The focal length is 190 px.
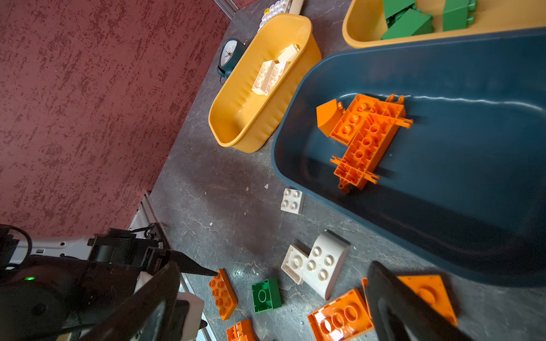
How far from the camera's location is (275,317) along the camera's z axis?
251 mm

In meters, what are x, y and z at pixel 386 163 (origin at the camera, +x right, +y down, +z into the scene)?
(0.135, -0.004, 0.220)

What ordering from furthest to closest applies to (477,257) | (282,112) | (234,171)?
(234,171), (282,112), (477,257)

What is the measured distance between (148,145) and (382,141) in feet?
2.43

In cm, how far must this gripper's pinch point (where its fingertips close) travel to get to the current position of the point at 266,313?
21.7

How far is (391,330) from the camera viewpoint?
0.08 metres

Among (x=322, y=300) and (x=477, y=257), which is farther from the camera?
(x=322, y=300)

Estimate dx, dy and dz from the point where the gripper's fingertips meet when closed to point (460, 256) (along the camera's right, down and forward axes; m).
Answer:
(0.156, 0.018, 0.061)

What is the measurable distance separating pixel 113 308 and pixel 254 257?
0.573ft

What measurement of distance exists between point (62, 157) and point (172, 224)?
0.39 metres

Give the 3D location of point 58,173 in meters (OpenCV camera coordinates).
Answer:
(-0.619, 0.017, 0.558)

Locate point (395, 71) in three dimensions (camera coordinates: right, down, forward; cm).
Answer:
(14.0, -9.9, 21.2)

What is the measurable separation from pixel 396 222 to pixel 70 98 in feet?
2.62

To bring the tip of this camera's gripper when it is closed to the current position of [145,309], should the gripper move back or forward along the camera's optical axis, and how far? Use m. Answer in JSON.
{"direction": "back", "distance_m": 0.025}

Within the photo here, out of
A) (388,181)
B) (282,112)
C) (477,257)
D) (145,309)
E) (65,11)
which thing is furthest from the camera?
(65,11)

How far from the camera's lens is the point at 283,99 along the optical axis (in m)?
0.32

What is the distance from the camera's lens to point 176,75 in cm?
69.1

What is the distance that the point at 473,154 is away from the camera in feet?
0.58

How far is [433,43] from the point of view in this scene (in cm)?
16.8

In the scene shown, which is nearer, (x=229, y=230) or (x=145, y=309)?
(x=145, y=309)

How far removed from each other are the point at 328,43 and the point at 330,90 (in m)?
0.13

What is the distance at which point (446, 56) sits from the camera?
0.558 ft

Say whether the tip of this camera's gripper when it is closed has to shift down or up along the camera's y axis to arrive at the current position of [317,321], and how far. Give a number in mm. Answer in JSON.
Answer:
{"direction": "down", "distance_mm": 109}

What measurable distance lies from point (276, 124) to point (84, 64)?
23.47 inches

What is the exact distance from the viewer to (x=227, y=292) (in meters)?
0.31

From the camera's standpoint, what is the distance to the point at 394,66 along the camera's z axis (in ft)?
0.68

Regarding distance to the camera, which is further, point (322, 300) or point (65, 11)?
point (65, 11)
